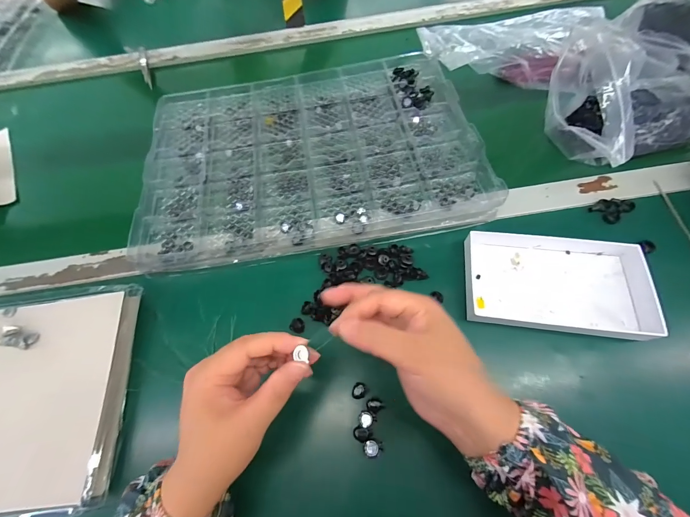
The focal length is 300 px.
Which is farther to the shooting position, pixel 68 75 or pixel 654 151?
pixel 68 75

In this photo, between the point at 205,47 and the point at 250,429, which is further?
the point at 205,47

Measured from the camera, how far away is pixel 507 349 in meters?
0.31

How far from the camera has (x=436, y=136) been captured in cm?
41.9

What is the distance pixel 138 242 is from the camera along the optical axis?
357 mm

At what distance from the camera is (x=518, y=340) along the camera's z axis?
309 mm

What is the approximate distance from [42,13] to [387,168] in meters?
0.95

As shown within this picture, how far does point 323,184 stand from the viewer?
392mm

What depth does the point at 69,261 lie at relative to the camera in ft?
1.29

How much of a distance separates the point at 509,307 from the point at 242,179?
0.37 metres

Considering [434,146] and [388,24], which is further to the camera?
[388,24]

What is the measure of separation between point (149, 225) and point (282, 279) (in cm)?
18.4

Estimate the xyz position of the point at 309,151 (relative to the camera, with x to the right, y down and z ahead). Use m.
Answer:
(-0.051, -0.155, 0.427)

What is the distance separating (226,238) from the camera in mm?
364

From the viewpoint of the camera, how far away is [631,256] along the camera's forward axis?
0.33 meters

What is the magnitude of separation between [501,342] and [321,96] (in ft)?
1.45

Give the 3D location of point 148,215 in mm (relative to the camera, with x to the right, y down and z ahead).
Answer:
(-248, -55, 376)

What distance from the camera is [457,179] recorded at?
37.8 centimetres

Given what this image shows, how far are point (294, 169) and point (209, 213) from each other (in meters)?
0.13

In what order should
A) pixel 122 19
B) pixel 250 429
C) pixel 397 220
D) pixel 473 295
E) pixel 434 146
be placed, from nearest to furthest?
pixel 250 429
pixel 473 295
pixel 397 220
pixel 434 146
pixel 122 19

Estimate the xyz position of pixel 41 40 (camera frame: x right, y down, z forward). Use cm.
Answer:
(-71.6, -51.6, 70.2)

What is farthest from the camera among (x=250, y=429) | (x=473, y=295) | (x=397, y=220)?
(x=397, y=220)

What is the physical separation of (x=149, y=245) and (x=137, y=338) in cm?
11.1
